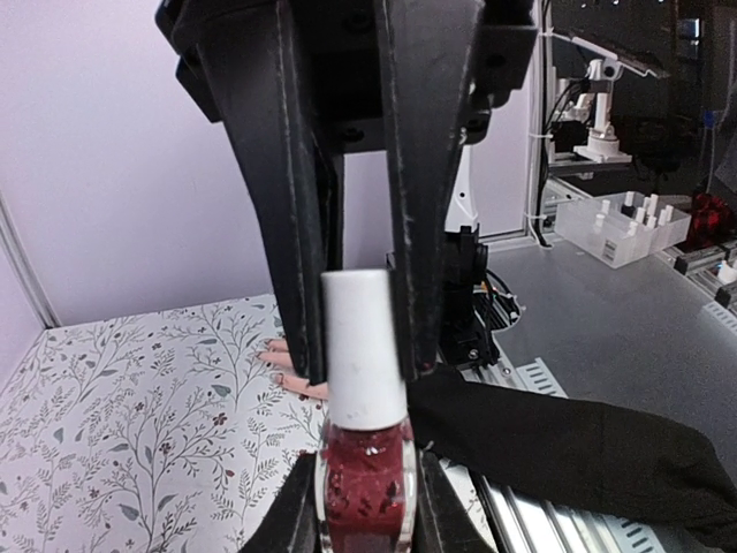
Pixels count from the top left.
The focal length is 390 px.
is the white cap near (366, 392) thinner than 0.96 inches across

yes

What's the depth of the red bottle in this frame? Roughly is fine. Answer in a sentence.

It's 3 inches away.

